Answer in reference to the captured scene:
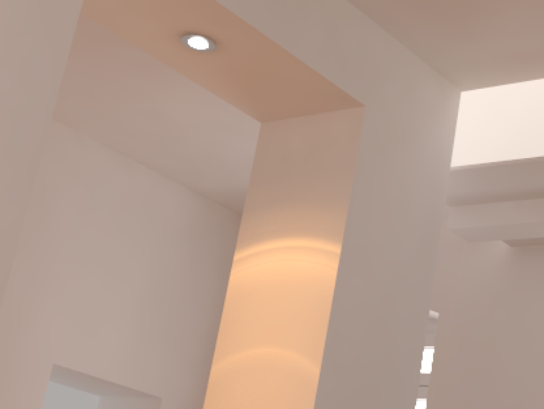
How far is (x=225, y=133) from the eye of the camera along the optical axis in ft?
22.5

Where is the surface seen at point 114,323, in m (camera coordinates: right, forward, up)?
(-0.98, 7.40, -0.75)

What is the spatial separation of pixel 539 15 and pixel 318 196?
1.24 metres

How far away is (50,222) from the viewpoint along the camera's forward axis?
710 centimetres

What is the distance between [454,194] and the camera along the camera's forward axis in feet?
19.7

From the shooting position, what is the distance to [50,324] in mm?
7043

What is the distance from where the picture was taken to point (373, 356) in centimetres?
502

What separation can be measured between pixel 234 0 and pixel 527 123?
115 inches

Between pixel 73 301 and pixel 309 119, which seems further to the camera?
pixel 73 301

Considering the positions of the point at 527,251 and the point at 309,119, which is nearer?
the point at 309,119

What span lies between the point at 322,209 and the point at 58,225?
256cm

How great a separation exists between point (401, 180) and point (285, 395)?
1140mm

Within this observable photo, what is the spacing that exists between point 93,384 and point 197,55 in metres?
3.29

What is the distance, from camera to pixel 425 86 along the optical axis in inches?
216

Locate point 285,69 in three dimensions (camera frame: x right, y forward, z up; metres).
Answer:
(0.06, 4.93, 0.57)

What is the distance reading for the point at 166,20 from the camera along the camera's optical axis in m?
4.71

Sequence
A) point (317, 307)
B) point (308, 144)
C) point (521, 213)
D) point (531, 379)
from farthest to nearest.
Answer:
point (531, 379) → point (521, 213) → point (308, 144) → point (317, 307)

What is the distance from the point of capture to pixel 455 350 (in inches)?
263

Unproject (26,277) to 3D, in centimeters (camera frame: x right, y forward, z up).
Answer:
(-142, 695, -43)

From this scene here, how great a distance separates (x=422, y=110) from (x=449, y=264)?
1.72 meters

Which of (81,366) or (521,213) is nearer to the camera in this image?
(521,213)

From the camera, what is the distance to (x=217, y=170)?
295 inches

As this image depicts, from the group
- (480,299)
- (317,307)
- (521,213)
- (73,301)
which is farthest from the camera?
(73,301)
